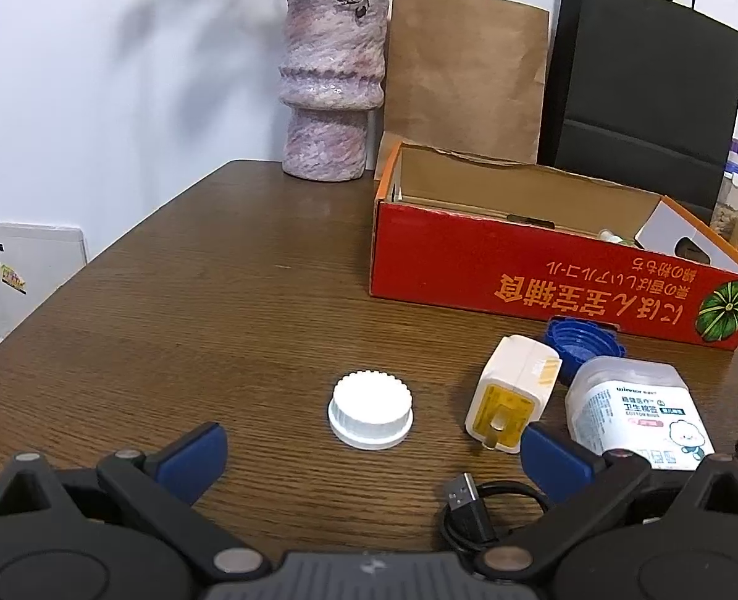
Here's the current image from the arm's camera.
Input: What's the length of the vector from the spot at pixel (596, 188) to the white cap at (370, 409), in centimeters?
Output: 41.5 centimeters.
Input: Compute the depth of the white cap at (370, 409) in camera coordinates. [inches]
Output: 8.1 inches.
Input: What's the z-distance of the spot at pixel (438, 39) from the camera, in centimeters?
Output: 51.3 centimeters.
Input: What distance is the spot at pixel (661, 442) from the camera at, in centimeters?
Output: 15.9 centimeters.
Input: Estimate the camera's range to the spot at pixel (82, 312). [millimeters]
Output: 276 millimeters.
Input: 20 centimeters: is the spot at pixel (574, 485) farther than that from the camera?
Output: No.
